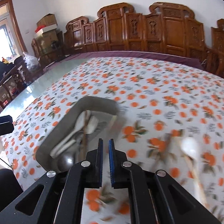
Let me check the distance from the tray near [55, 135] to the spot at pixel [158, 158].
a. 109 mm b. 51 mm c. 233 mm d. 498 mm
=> c
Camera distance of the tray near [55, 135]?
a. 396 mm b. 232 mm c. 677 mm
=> b
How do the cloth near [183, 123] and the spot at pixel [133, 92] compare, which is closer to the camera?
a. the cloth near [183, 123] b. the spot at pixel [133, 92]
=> a
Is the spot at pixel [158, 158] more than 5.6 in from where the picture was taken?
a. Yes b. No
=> a
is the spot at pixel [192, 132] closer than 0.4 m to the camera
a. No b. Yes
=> b
